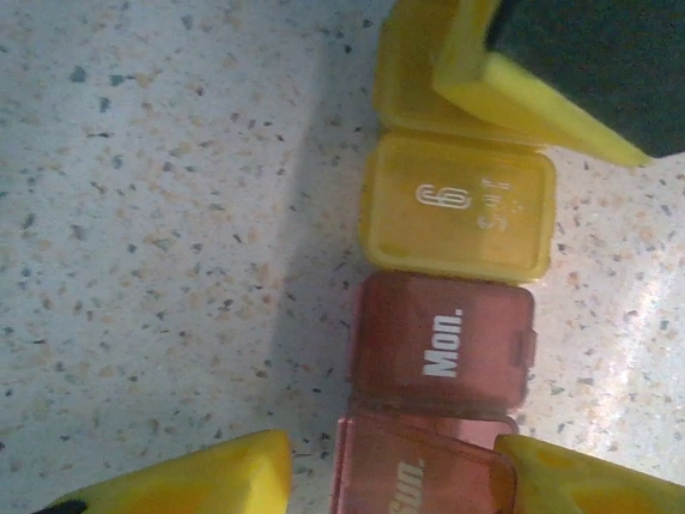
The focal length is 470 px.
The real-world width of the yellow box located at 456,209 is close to 29 mm.
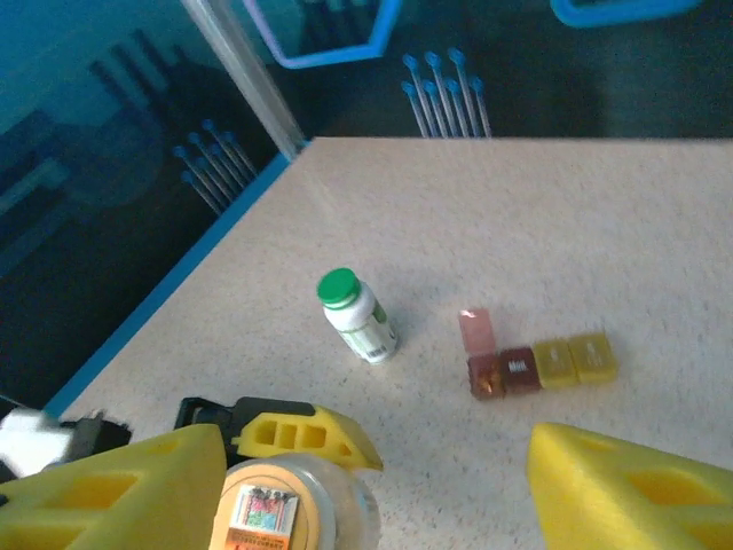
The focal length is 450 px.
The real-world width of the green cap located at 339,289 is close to 39 mm.
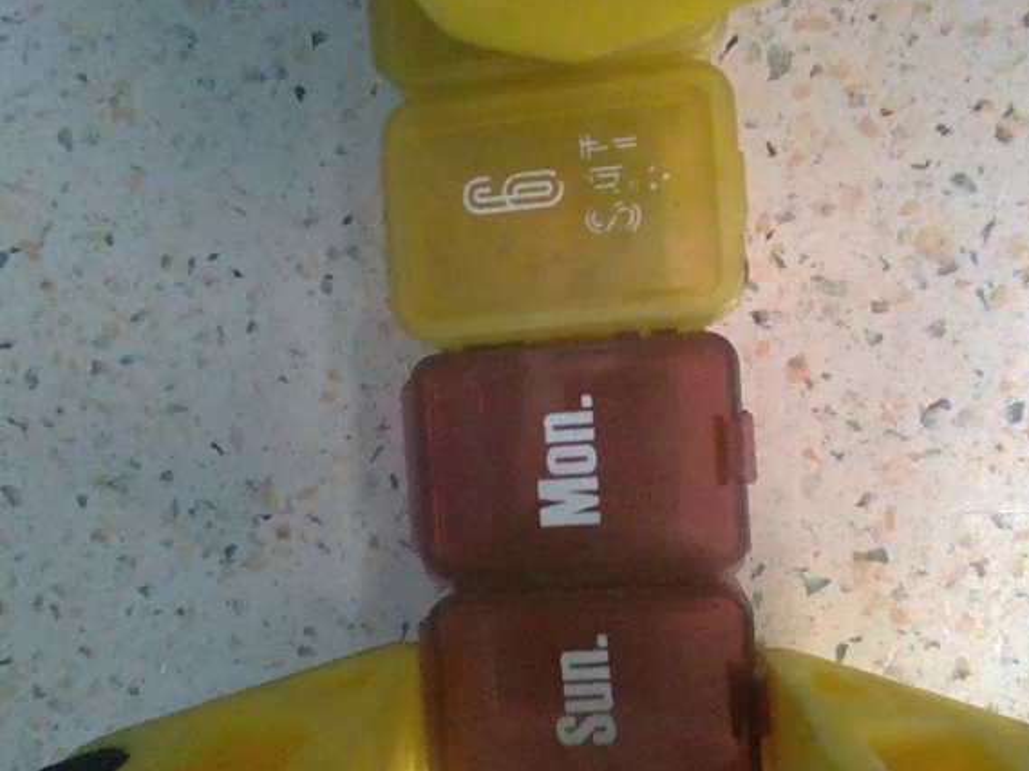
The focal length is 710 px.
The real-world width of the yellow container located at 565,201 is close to 41 mm.
